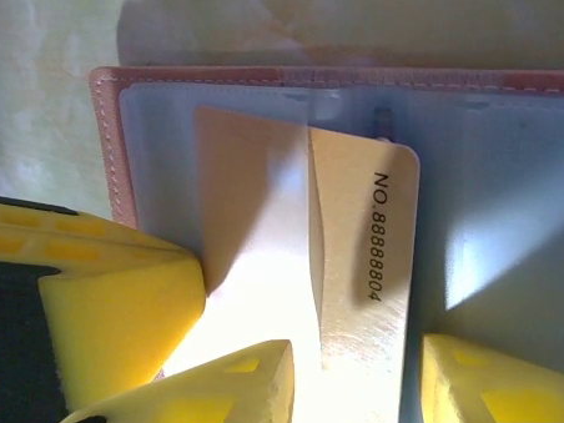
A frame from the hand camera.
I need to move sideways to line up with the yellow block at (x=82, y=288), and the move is 4.9cm left.
